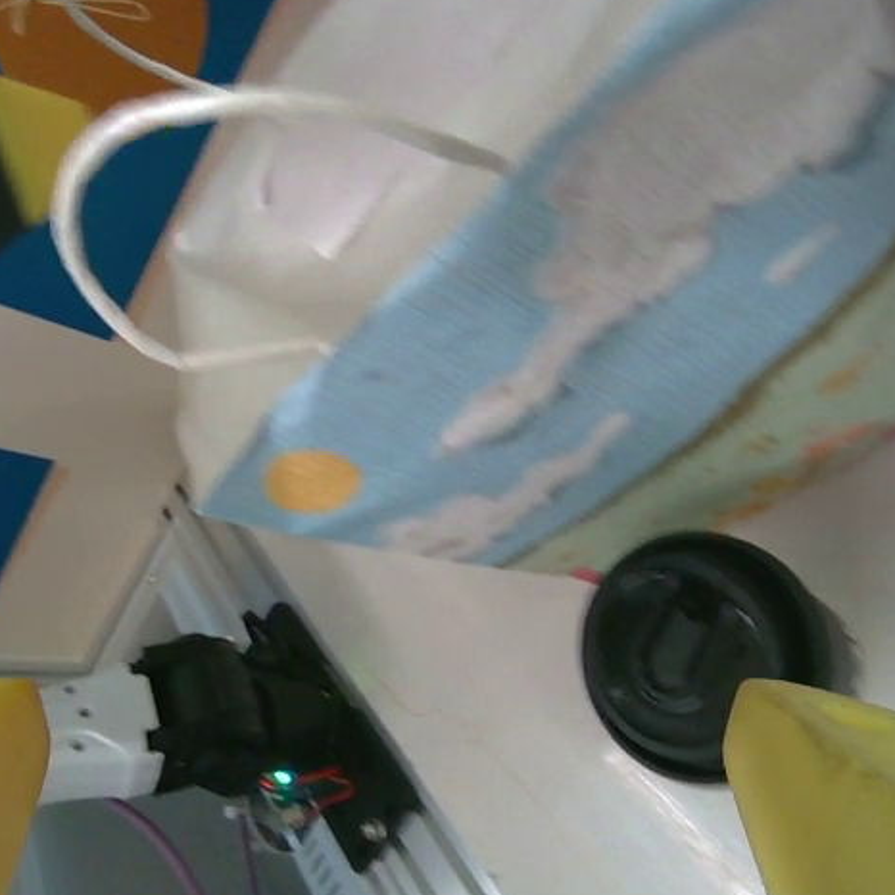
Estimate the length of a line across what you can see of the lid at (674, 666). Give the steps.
Real size ≈ 8.3 cm
Edge pixels: (608, 728), (783, 567)
Apparent size = √((783 − 608)² + (728 − 567)²) = 238 px
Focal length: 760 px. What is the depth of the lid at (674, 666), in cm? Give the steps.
Depth = focal length × real size / apparent size = 760 × 8.3 / 238 = 26.5 cm
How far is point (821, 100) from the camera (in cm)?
17.5
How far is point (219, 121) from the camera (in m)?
0.595
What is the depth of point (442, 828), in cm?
45.6
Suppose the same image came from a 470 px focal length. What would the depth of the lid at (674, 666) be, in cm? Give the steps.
Depth = focal length × real size / apparent size = 470 × 8.3 / 238 = 16.4 cm
